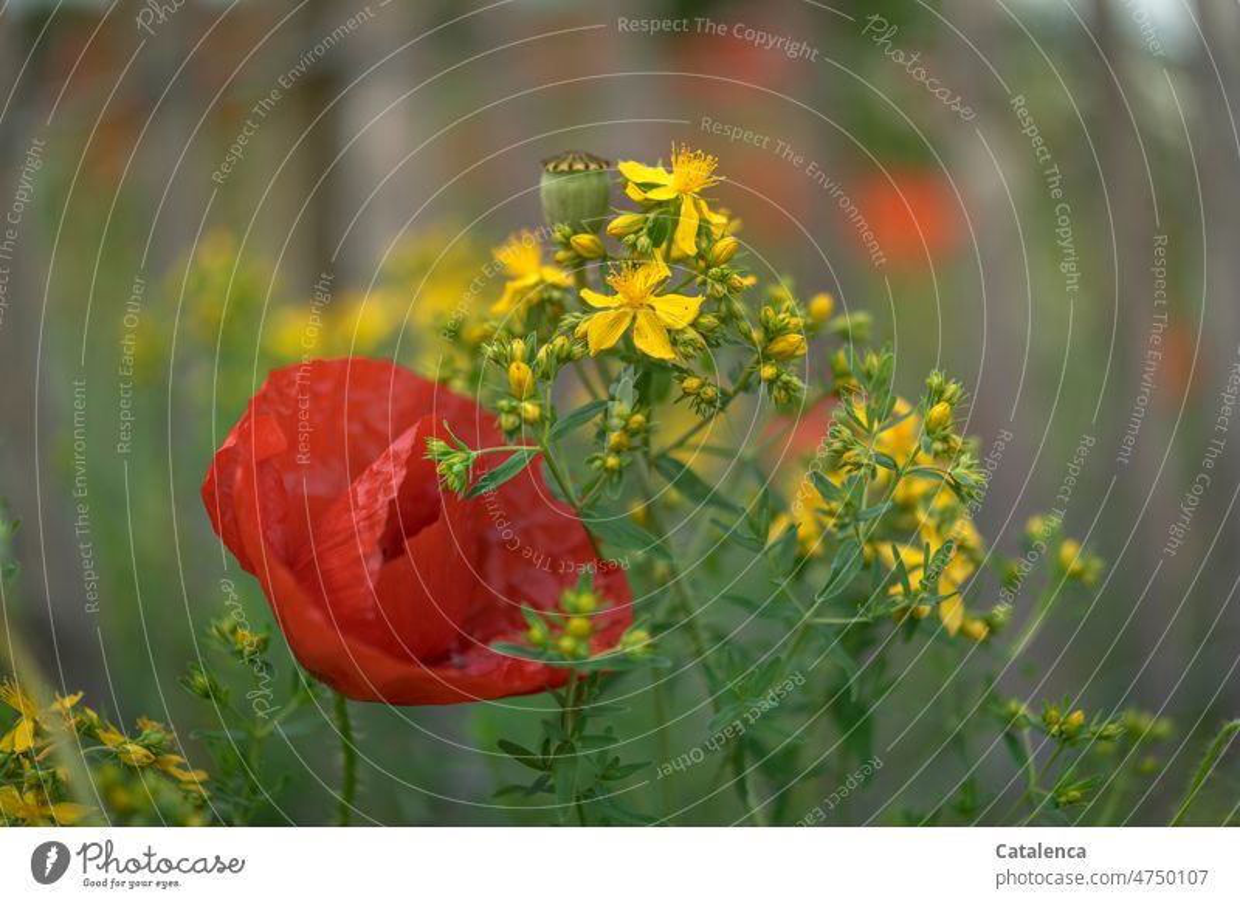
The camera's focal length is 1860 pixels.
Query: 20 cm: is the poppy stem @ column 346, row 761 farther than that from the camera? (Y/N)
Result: Y
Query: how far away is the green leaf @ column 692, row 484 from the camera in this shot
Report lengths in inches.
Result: 13.0 in
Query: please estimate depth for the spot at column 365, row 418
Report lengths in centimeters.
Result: 33.0 cm
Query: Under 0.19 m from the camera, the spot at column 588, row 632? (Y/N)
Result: N
